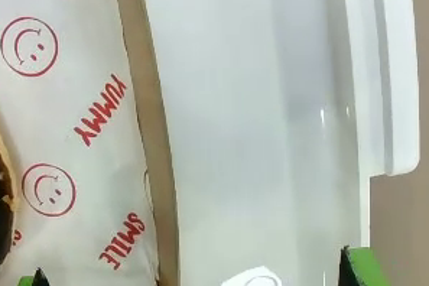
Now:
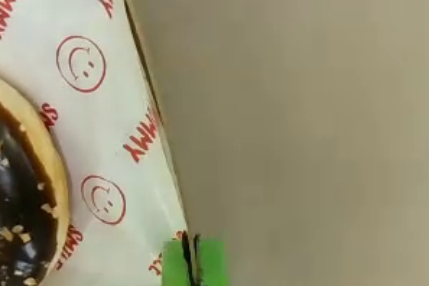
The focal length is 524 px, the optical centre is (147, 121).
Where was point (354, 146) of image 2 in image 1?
out of view
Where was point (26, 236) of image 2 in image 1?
moved
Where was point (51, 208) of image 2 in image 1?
moved
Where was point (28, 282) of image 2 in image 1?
moved
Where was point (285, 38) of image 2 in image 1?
out of view
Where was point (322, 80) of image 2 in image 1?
out of view
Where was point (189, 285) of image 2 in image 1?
on the gripper
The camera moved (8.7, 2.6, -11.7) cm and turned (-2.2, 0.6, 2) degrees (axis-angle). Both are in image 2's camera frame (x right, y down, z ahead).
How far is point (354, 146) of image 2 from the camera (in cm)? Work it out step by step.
In image 1: out of view, so can't triangulate
Depth by eye ≈ 30.9 cm
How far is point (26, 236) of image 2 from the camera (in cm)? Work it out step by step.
In image 1: it moved, so can't triangulate
Depth by eye ≈ 15.6 cm
